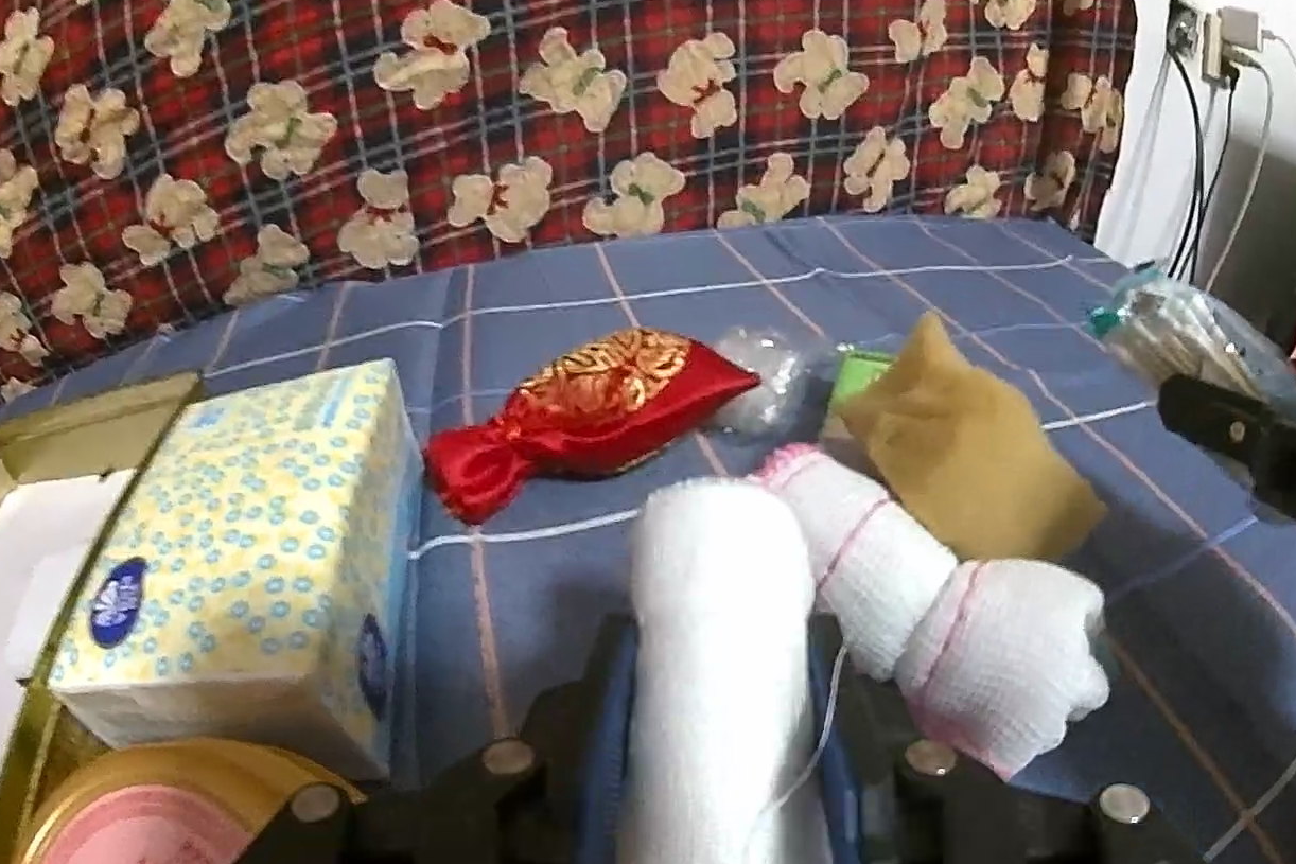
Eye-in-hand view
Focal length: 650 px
If a hook dragged the tan sponge horizontally until it lined up with the picture's centre, would it move right or left?
left
If the red satin pouch is ranked as less distant from the camera than the tan sponge, is that ranking correct or wrong?
wrong
If a text caption were centered exactly between the tan sponge and the red satin pouch, on which side of the caption would the tan sponge be: left or right?
right
